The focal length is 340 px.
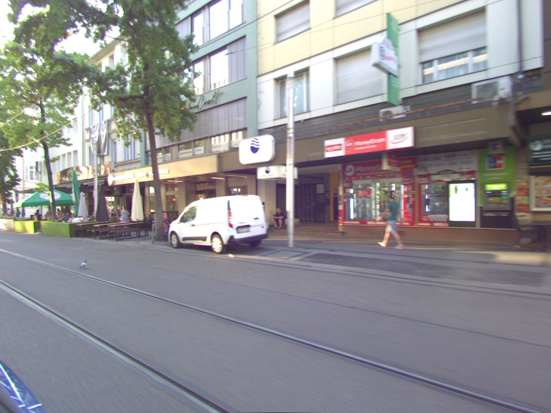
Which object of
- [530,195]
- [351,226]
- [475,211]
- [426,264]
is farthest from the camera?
[351,226]

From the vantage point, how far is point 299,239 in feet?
44.3

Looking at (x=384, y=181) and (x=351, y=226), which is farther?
(x=351, y=226)

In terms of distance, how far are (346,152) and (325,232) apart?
455 centimetres

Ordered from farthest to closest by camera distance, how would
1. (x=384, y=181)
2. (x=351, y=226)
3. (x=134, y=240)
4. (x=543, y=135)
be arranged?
(x=134, y=240) → (x=351, y=226) → (x=384, y=181) → (x=543, y=135)

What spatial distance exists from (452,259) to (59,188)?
108 ft

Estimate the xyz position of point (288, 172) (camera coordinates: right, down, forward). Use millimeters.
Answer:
(562, -1387, 14304)

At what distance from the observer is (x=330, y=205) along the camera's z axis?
17.7m

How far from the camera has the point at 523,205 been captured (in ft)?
33.0

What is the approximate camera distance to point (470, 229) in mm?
11000

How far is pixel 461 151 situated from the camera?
11171 mm

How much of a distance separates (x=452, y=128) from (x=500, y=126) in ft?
3.58

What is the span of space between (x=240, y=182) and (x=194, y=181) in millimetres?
5147

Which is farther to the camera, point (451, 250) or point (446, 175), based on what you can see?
point (446, 175)

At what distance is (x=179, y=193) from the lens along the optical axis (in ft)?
71.9

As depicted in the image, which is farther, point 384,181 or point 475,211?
point 384,181

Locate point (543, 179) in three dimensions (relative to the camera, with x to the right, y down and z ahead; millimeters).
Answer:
(7705, -743, 9789)

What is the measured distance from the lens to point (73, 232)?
792 inches

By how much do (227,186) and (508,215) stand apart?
42.9ft

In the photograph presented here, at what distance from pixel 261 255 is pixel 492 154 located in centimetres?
777

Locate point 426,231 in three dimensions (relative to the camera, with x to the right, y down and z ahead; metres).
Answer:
(5.27, 0.86, 11.92)

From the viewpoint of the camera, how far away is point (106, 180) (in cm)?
2369

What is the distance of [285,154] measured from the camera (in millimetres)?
12855
